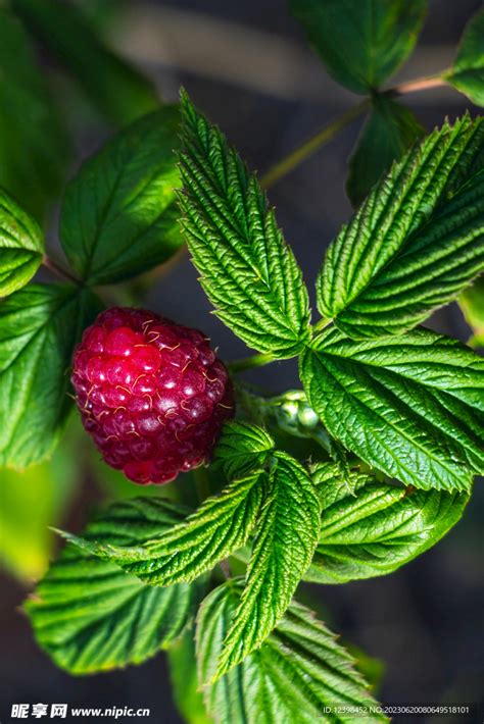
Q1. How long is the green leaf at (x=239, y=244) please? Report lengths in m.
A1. 0.032 meters

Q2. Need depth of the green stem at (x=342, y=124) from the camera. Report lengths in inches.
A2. 6.5 inches

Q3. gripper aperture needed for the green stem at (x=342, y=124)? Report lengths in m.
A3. 0.002 meters

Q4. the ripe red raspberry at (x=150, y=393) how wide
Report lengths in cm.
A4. 2.0 centimeters

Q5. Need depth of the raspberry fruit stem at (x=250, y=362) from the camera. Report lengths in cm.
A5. 14.2 centimeters

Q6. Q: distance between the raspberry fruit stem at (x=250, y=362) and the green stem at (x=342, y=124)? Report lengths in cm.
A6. 4.3 centimeters

